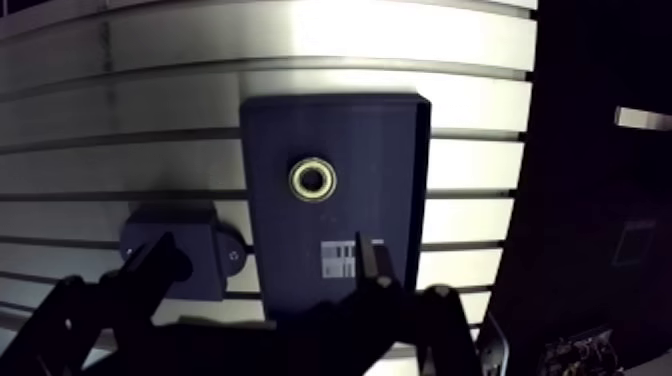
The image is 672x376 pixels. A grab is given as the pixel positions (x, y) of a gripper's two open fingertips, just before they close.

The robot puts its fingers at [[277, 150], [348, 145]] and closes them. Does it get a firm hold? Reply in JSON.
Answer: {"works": false, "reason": "slips"}

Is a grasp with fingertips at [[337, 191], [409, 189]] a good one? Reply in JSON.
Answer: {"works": false, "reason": "misses"}

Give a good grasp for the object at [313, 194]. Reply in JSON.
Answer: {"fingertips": [[277, 176], [347, 177]]}

